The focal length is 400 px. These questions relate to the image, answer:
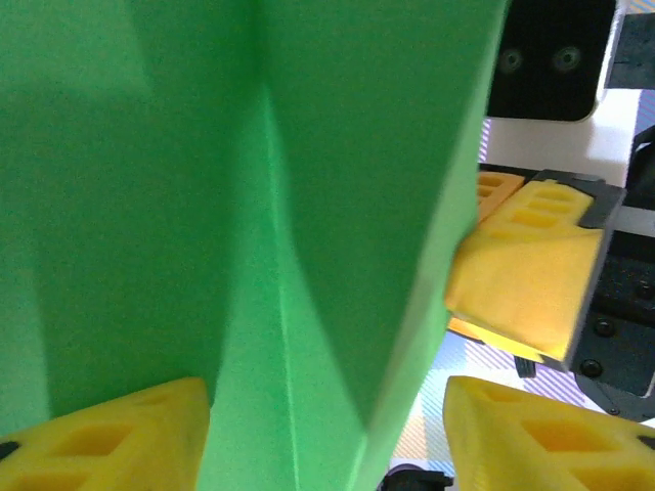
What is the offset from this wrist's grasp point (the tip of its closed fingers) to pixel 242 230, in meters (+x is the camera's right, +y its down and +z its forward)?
(-0.019, -0.039, 0.000)

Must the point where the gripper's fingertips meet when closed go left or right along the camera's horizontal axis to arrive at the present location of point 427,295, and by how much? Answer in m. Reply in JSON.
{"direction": "right", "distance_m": 0.022}

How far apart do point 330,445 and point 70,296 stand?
0.255ft

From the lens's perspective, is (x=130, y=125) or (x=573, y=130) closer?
(x=130, y=125)

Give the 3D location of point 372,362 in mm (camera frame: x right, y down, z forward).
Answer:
(12, 28, 96)

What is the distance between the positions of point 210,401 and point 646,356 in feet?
0.450

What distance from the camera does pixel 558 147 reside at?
0.153 m

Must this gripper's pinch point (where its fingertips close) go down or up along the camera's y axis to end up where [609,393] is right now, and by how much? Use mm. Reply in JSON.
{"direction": "down", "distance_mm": 46}

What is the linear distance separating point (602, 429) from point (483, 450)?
0.020 m

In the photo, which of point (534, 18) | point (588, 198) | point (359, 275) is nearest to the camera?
point (359, 275)

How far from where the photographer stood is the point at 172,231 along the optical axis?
8.4cm

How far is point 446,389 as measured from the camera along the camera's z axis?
9.2 centimetres

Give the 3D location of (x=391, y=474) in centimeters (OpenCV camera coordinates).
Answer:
(7.6, 24.7, 43.2)

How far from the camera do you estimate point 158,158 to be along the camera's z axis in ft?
0.257

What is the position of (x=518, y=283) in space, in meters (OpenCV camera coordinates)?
(0.044, 0.008, 0.090)

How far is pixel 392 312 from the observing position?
0.087 m

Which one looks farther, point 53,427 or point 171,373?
point 171,373

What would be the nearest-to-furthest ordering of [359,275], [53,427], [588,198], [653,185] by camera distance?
[53,427] < [359,275] < [588,198] < [653,185]

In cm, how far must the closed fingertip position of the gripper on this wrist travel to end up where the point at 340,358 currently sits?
1.1

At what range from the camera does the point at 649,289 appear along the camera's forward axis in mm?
132

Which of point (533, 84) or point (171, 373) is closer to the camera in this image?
point (171, 373)

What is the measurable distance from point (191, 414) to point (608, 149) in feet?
0.538

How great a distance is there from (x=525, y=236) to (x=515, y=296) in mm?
14

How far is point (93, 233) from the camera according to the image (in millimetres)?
74

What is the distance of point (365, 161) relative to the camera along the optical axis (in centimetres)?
8.0

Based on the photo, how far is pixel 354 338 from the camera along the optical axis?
95mm

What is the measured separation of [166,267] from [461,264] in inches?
2.51
